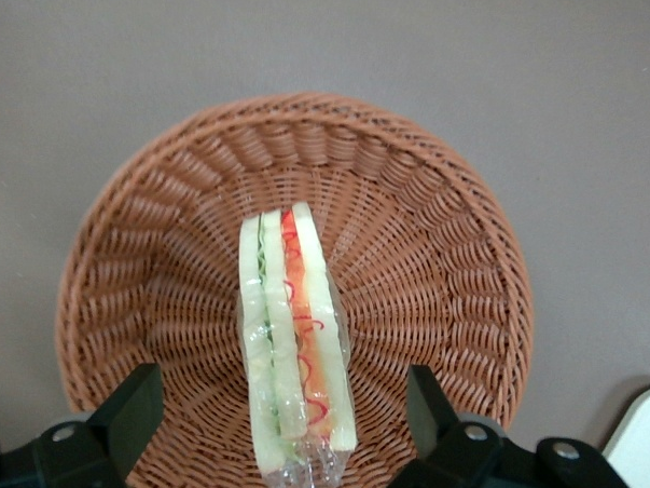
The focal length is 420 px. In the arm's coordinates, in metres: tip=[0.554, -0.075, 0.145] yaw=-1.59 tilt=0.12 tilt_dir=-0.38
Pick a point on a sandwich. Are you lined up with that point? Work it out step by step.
Sandwich: pixel (294, 329)
Spot straight below the gripper: (290, 339)
Error right in the picture ~ 0.002 m
Error up in the picture ~ 0.003 m
Picture right, in the arm's axes = (cos(yaw), sin(yaw)) = (cos(-1.59), sin(-1.59)) = (-0.019, -1.000)
Picture up, in the arm's axes = (-sin(yaw), cos(yaw)) = (1.000, -0.019)
Move = error right * picture right + error up * picture up = 0.002 * (-0.019, -1.000) + 0.003 * (1.000, -0.019) = (0.003, -0.002) m
Target = tip + move = (0.554, -0.075) + (0.003, -0.002) = (0.557, -0.077) m
Length of the move = sqrt(0.003**2 + (-0.002)**2) = 0.004 m
Lined up (within 0.02 m)? 0.004 < 0.02, so yes
